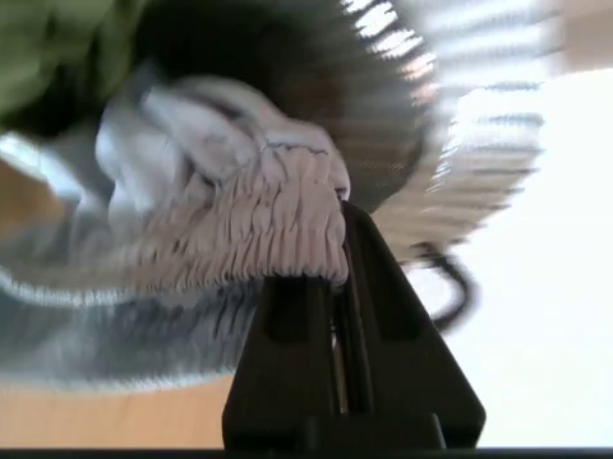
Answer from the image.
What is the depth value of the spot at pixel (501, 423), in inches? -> 25.9 inches
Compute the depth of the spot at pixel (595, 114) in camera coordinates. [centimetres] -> 66.2 centimetres
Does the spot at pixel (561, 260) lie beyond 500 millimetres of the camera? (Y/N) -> Y
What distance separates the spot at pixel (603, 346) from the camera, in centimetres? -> 58.9 centimetres
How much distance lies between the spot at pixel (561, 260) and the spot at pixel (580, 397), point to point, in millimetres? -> 201 millimetres
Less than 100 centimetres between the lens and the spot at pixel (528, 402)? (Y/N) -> Y
